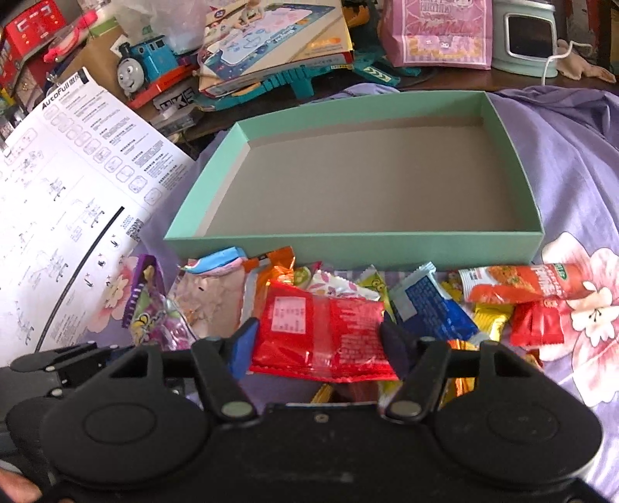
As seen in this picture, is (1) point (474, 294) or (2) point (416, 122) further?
(2) point (416, 122)

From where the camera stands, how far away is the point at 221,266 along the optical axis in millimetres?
279

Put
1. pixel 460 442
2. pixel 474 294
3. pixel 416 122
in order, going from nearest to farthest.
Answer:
1. pixel 460 442
2. pixel 474 294
3. pixel 416 122

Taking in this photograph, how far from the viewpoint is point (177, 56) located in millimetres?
530

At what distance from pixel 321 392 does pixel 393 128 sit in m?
0.35

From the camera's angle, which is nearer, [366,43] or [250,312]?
[250,312]

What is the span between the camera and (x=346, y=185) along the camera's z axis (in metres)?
0.33

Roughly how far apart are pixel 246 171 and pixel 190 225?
0.13 meters

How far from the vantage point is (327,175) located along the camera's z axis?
0.35 m

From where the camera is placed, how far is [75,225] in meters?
0.41

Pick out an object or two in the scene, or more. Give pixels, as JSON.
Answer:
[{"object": "leaflet", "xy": [66, 185]}, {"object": "flat packet", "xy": [321, 333]}]

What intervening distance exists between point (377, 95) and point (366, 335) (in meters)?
0.33

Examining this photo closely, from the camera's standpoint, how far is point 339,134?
39.9 centimetres

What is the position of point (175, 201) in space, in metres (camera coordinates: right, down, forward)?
(-0.252, -0.095, 0.447)

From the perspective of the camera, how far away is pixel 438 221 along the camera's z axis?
0.27m

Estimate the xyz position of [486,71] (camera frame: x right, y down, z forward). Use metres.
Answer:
(0.331, -0.370, 0.416)

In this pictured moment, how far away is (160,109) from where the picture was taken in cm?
66.2

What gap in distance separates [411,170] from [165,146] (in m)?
0.57
